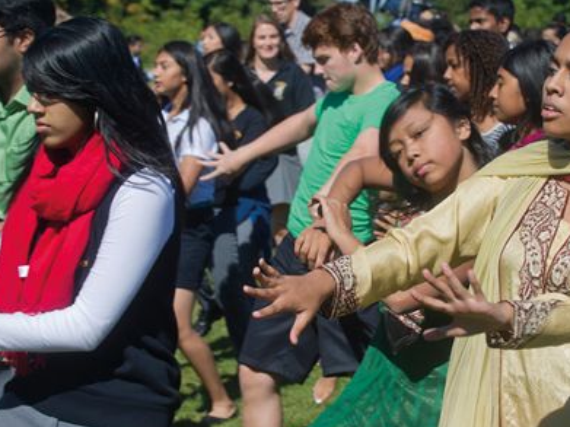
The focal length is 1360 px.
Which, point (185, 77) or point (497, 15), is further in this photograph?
point (497, 15)

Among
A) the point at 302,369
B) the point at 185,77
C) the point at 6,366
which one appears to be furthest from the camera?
the point at 185,77

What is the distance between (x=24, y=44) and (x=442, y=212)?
1770mm

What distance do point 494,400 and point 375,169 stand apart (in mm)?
1803

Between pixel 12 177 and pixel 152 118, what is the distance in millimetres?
969

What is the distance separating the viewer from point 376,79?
20.5 ft

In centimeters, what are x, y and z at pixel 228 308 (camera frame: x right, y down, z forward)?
(-32, 53, 769)

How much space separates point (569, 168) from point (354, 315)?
7.17 feet

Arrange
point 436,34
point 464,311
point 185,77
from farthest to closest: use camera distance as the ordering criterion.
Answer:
1. point 436,34
2. point 185,77
3. point 464,311

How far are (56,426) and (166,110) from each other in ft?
14.5

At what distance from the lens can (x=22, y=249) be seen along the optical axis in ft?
12.0

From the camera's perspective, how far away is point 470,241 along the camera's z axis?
3.51 metres

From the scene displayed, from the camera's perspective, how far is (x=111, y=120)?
3.57 m

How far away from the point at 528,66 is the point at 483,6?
5.16 metres

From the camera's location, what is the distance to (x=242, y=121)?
8.10 metres

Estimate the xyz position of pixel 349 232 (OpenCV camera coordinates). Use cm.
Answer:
(19, 6, 404)

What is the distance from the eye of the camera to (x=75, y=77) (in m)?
3.51

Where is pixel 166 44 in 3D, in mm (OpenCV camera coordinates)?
(-641, -919, 7449)

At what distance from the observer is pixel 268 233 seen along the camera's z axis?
8.18m

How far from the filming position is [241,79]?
8.23m

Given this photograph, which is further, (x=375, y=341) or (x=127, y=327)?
(x=375, y=341)

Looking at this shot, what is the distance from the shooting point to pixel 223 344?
9.24 meters

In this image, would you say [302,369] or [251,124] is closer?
[302,369]
